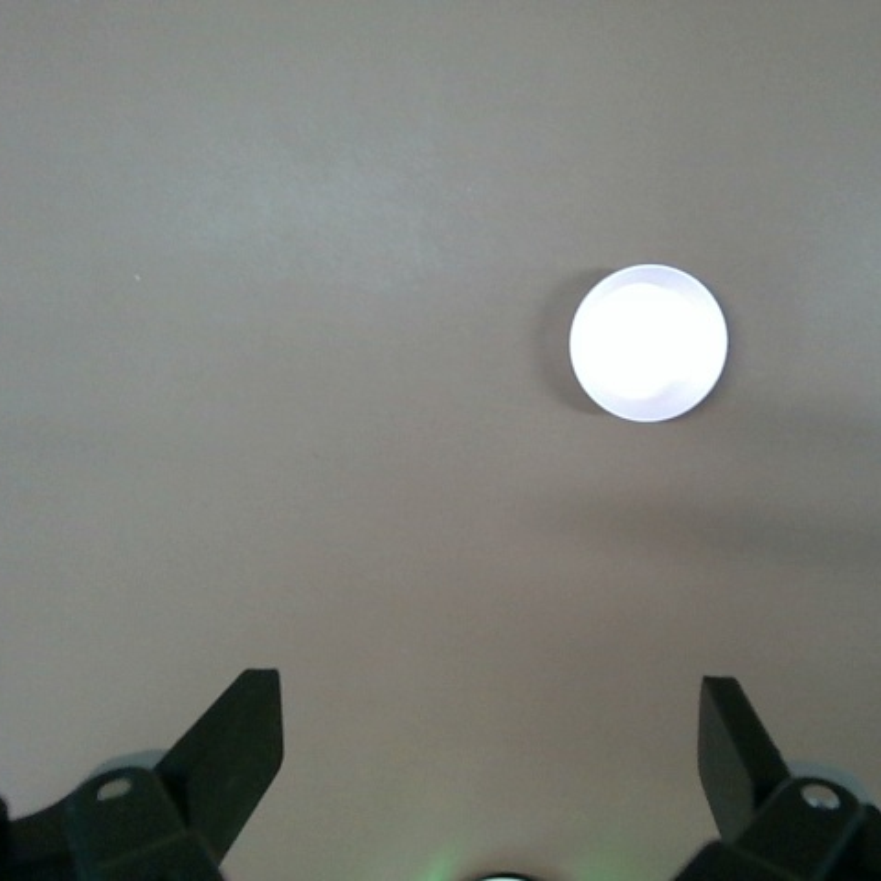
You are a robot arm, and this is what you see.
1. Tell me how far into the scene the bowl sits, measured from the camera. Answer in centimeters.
57.4
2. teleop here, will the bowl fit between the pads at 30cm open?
Yes
